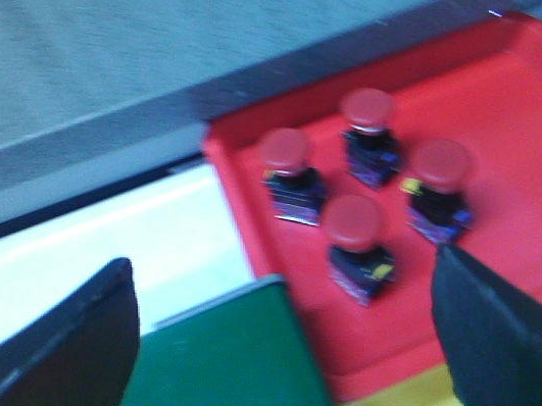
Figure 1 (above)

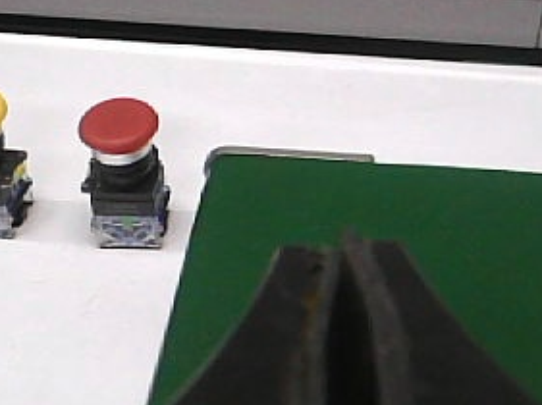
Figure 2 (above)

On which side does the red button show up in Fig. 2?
Left.
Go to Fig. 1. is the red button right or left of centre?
Right.
